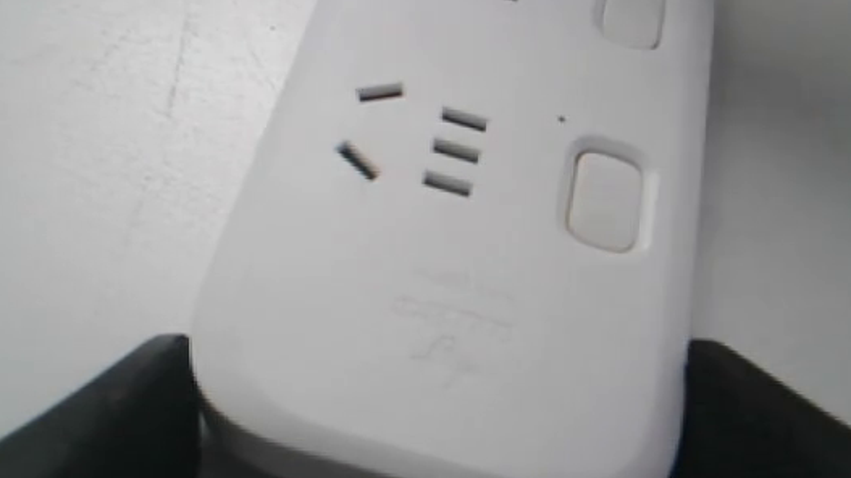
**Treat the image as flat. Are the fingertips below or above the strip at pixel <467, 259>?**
below

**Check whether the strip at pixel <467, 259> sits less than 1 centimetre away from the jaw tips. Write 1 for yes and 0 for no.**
0

